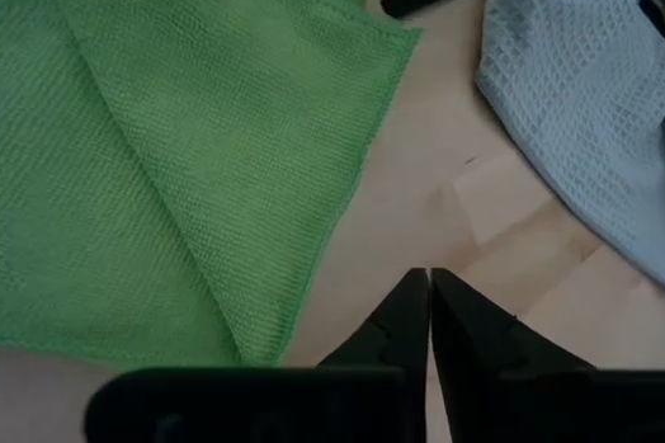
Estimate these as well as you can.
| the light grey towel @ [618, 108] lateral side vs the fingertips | right |
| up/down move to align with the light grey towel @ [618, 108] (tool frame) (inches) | up by 1 |
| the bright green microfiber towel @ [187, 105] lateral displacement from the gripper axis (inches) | left by 4 |
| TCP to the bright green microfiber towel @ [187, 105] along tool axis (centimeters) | 7 |
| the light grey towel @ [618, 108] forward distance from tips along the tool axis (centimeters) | 22 |
